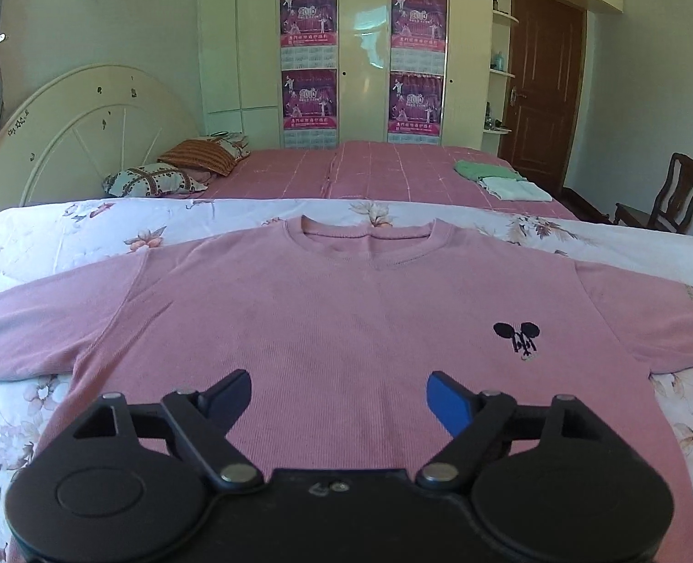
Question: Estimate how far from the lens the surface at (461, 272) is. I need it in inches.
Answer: approximately 13.2 inches

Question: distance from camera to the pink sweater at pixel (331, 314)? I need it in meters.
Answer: approximately 0.282 meters

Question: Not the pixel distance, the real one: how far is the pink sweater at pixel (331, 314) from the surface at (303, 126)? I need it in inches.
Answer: approximately 91.5 inches

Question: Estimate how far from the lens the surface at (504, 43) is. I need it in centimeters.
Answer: approximately 214.0 centimeters

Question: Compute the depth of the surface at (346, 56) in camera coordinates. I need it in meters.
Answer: approximately 1.993 meters

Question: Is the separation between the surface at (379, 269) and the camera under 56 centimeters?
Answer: yes

